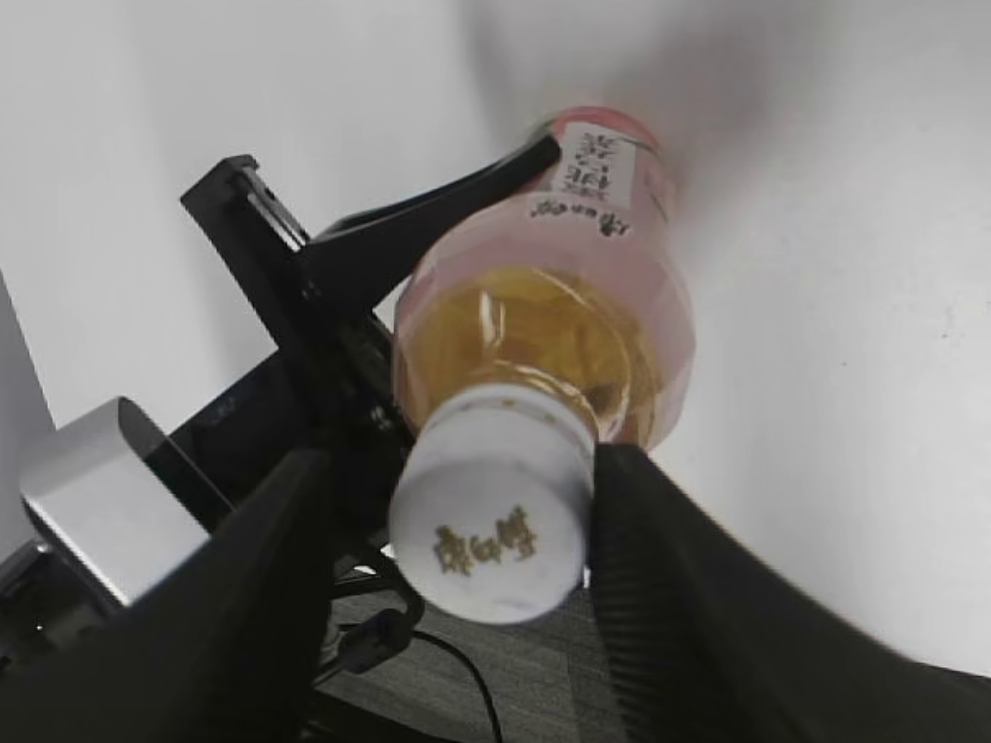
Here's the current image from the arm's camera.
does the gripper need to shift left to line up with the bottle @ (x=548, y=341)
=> nope
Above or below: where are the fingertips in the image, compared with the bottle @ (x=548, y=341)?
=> In the image, the fingertips are below the bottle @ (x=548, y=341).
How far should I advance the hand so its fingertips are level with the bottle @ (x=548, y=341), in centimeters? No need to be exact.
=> Roughly 3 cm.
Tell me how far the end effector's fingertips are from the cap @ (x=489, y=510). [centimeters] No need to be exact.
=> Looks like 1 cm.
